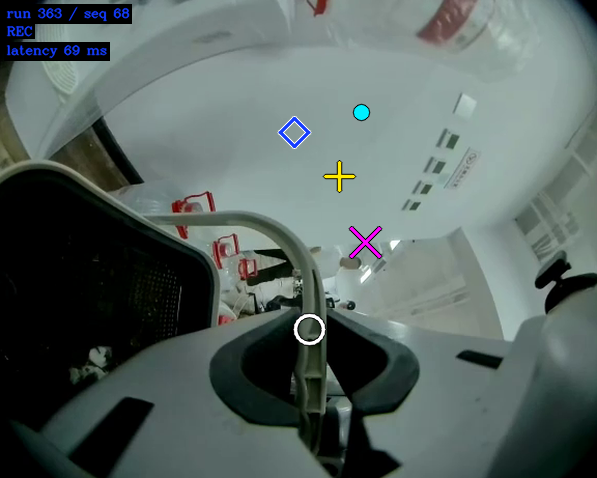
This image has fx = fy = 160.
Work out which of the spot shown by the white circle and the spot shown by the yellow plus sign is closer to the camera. the spot shown by the white circle
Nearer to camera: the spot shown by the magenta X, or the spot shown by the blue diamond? the spot shown by the blue diamond
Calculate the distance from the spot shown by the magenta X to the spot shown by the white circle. 1096 millimetres
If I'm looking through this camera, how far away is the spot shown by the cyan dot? 391 millimetres
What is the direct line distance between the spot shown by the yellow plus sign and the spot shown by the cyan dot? 265 millimetres
